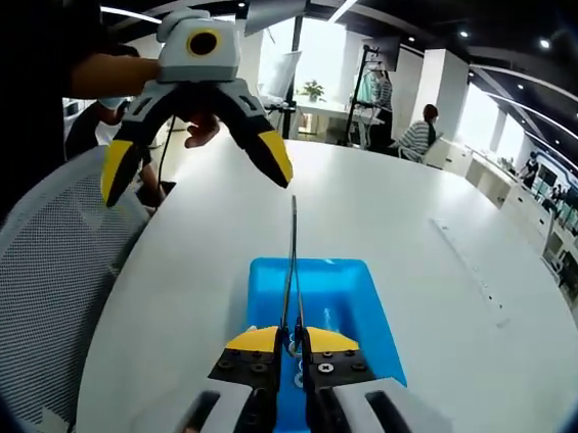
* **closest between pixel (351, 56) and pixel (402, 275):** pixel (402, 275)
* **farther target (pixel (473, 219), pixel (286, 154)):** pixel (473, 219)
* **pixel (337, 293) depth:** 0.24 meters
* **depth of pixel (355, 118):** 1.99 meters
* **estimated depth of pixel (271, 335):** 0.10 meters
